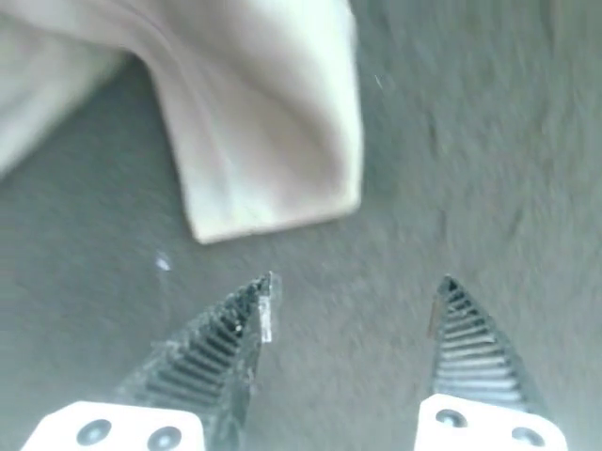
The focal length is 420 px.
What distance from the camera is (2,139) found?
154 millimetres

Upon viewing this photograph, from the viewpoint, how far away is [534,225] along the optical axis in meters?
0.165

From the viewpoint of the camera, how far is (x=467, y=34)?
15.3 cm

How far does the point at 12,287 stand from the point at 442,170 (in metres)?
0.171

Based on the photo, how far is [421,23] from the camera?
15.2 cm

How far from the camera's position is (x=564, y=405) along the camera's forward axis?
0.177 metres

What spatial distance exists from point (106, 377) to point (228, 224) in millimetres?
79

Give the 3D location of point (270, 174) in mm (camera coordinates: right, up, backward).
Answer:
(-16, 19, -159)

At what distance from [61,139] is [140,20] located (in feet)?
0.173

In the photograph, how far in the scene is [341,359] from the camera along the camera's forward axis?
0.171 m

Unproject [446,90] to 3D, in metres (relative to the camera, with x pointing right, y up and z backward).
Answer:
(0.049, 0.050, -0.156)

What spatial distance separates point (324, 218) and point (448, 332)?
0.230 feet

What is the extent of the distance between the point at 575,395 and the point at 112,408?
18.0 cm

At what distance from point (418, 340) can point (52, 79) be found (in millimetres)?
169

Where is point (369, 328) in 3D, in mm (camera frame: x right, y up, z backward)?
(23, -41, -170)

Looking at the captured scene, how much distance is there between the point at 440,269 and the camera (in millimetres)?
167

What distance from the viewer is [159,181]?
160 mm

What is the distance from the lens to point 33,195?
160 millimetres
